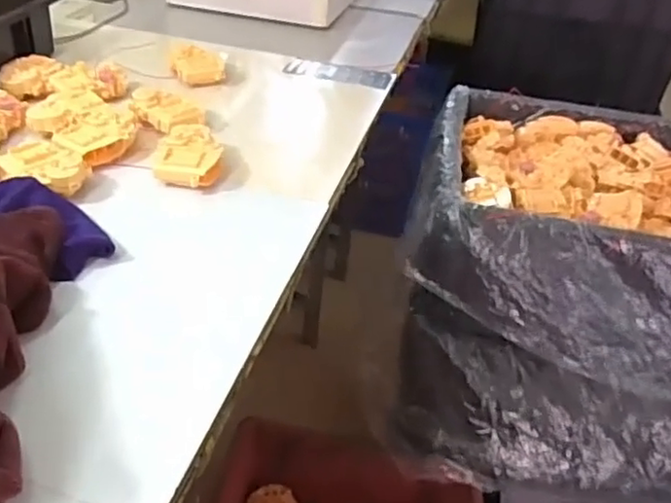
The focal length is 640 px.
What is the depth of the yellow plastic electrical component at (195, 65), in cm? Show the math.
Opposite edges: (169, 65), (226, 65)
Real size ≈ 8.0 cm
Apparent size = 226 - 169 = 57 px
Distance from the camera = focal length × real size / apparent size = 640 × 8.0 / 57 = 89.8 cm
